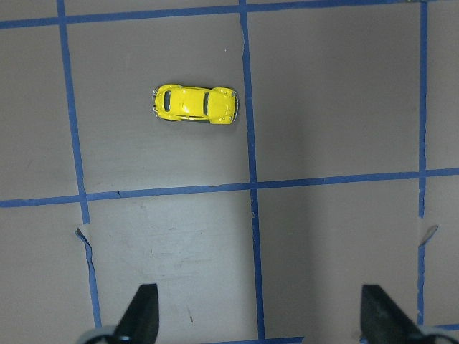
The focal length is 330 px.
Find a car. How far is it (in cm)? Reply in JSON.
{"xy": [176, 102], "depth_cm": 42.6}
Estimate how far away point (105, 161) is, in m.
0.463
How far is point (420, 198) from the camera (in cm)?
47.9
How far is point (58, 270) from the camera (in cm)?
48.1
